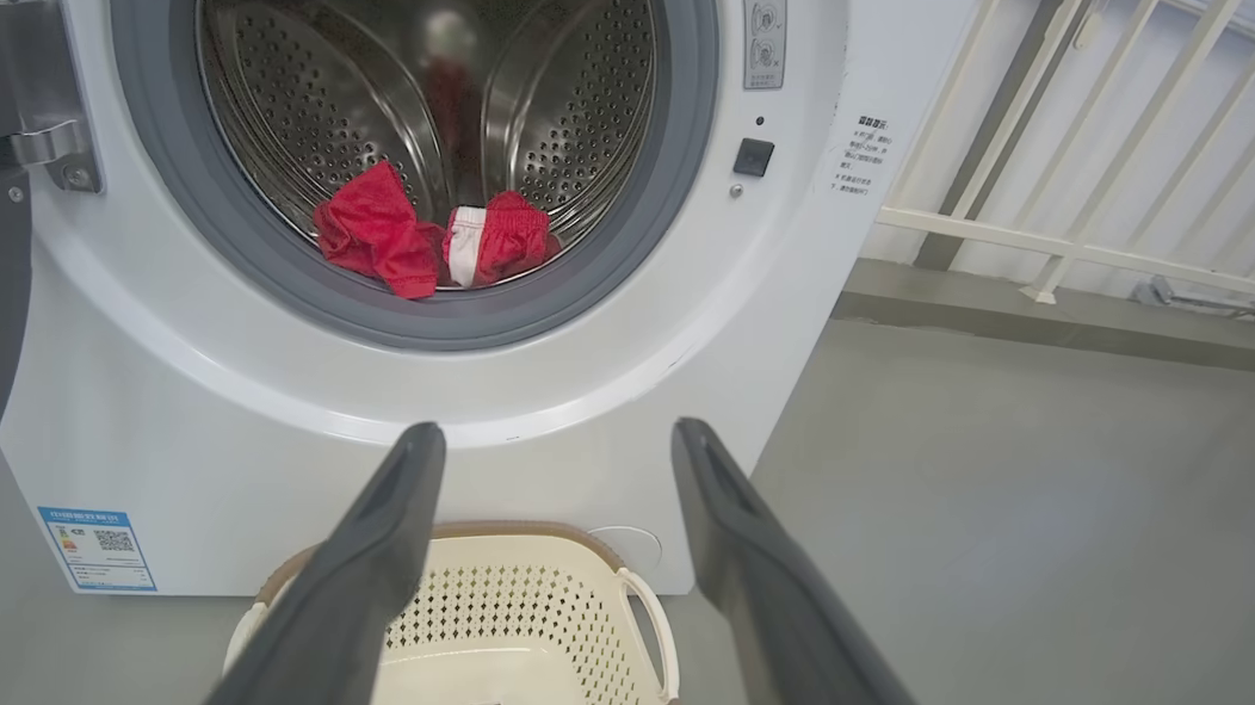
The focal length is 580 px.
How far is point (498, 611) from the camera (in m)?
0.543
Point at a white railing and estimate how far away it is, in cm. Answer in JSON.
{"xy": [1073, 239], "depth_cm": 143.5}
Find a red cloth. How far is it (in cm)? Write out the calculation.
Position in the image: (500, 241)
Opposite edges: (443, 256), (548, 220)
Apparent size = sqrt((548 - 443)**2 + (256 - 220)**2) = 111 px
Actual size ~ 8.6 cm
Distance from the camera = focal length * actual size / apparent size = 580 * 8.6 / 111 = 44.9 cm
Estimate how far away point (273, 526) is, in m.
0.472
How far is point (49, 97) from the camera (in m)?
0.285
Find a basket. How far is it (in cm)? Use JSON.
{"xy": [521, 698], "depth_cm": 51.9}
